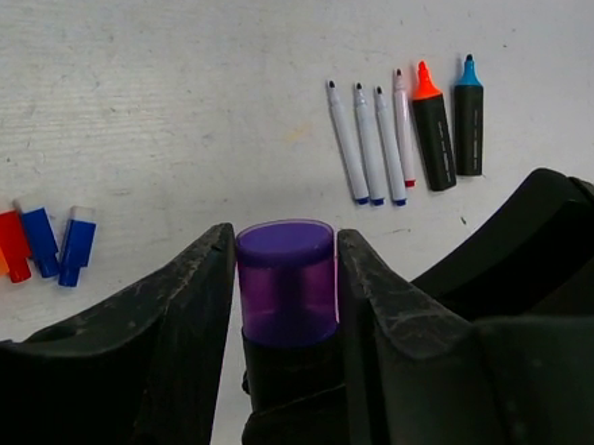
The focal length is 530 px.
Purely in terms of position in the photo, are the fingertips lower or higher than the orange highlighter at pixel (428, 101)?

lower

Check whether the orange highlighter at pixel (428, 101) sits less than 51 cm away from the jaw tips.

yes

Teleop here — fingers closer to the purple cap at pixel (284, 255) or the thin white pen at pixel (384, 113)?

the purple cap

